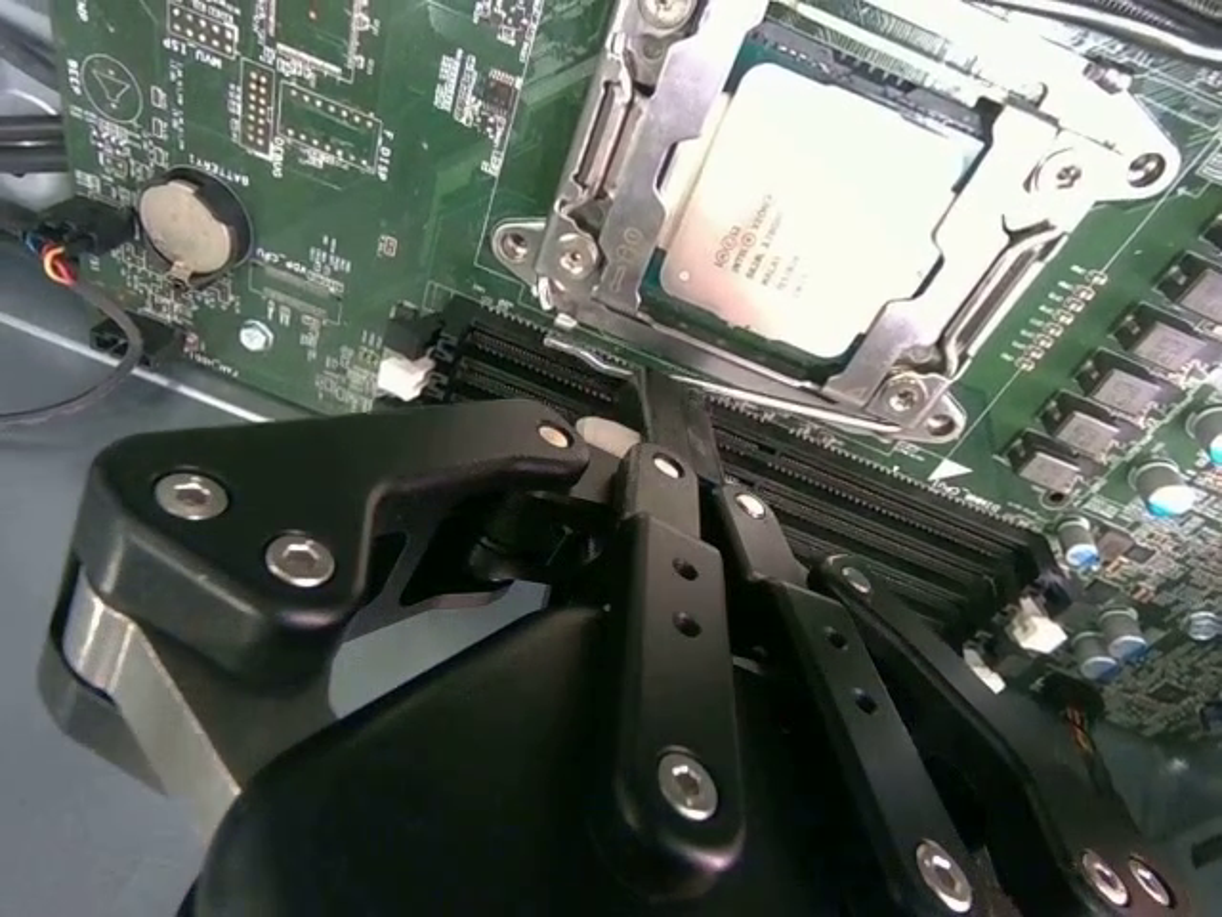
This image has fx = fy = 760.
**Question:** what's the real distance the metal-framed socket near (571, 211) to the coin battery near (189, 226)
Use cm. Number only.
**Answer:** 8.2

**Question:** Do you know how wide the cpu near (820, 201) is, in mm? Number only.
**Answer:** 45

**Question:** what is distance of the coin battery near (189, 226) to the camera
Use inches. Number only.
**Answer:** 6.2

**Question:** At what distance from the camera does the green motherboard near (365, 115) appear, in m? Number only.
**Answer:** 0.143

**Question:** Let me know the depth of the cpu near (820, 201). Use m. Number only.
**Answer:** 0.128

